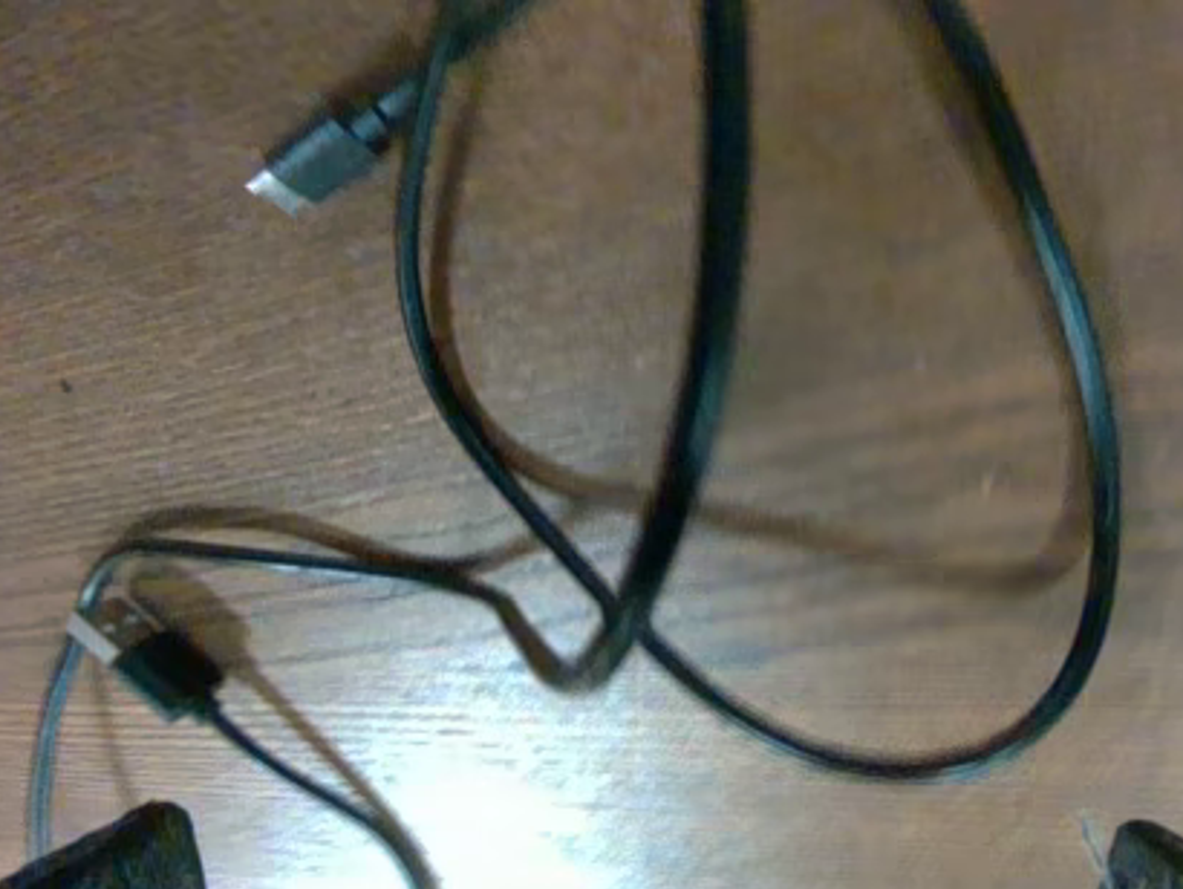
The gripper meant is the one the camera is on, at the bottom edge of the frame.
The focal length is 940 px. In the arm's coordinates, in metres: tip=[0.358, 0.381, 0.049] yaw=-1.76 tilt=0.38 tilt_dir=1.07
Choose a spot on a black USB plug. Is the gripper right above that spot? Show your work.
Black USB plug: pixel (336, 145)
Going straight down, the gripper lands at: (788, 638)
Error right in the image ≈ -0.070 m
Error up in the image ≈ 0.072 m
Image right, in the arm's axes = (cos(yaw), sin(yaw)) = (cos(-1.76), sin(-1.76)) = (-0.188, -0.982)
Image up, in the arm's axes = (-sin(yaw), cos(yaw)) = (0.982, -0.188)
Move = error right · image right + error up · image up = -0.070 · (-0.188, -0.982) + 0.072 · (0.982, -0.188) = (0.084, 0.055) m
New position = tip + move = (0.358, 0.381) + (0.084, 0.055) = (0.442, 0.436) m
Length of the move = √(0.084² + 0.055²) = 0.100 m
Lined up (within 0.02 m)? 0.100 ≥ 0.02, so no
